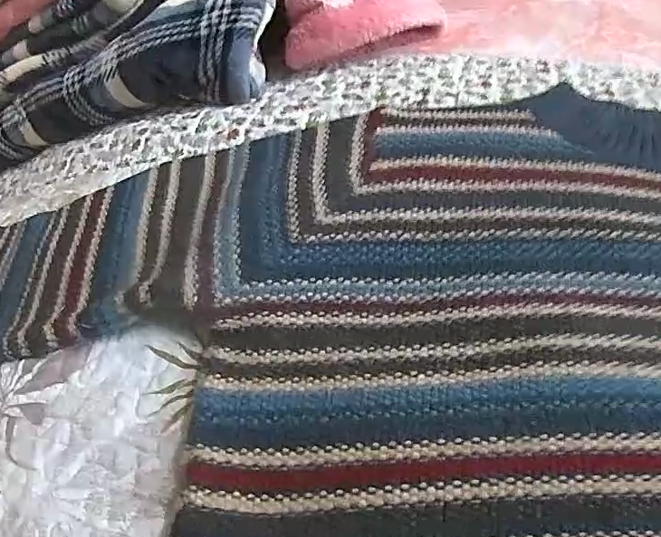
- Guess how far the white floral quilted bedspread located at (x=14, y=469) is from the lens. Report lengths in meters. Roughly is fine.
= 0.28
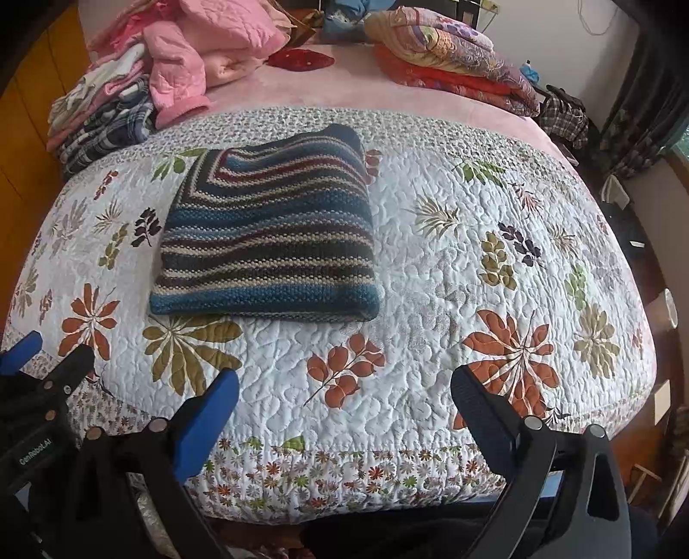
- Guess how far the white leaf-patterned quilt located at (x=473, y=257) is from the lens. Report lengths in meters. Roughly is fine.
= 0.32
